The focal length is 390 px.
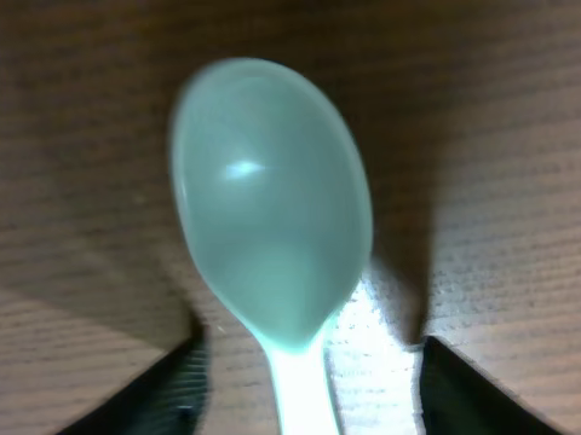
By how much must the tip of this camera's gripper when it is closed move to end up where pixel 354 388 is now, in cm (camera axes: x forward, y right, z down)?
(1.0, 1.4, 1.2)

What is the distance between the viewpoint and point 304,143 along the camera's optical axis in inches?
2.49

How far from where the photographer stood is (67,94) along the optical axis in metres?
0.063

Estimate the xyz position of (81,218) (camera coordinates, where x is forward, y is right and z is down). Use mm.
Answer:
(74, -39, 0)

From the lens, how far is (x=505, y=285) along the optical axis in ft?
0.290

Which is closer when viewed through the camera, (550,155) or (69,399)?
(550,155)

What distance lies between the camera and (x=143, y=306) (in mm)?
86

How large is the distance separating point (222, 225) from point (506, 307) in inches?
2.78

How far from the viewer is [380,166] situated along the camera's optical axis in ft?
0.233

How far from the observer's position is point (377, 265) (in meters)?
0.083

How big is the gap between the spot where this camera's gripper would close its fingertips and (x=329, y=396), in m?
0.019

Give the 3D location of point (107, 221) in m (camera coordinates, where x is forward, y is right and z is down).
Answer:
(0.075, -0.034, 0.001)

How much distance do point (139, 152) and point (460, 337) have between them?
3.34 inches

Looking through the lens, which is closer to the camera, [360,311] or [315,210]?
[315,210]

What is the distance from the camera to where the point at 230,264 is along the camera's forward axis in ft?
0.239

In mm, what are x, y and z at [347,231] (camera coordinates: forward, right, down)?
(71, 10, 3)

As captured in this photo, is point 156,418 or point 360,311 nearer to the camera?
point 156,418

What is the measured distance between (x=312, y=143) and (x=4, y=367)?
91 mm

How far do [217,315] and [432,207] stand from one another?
0.171 feet

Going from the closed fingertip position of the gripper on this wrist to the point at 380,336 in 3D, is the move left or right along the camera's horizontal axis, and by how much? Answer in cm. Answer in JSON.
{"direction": "right", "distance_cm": 1.9}

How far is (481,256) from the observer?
83mm

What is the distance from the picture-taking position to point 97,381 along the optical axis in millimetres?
99

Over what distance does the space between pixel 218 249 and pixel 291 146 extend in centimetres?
2.3

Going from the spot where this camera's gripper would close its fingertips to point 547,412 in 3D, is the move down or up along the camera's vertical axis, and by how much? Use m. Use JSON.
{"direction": "down", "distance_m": 0.026}
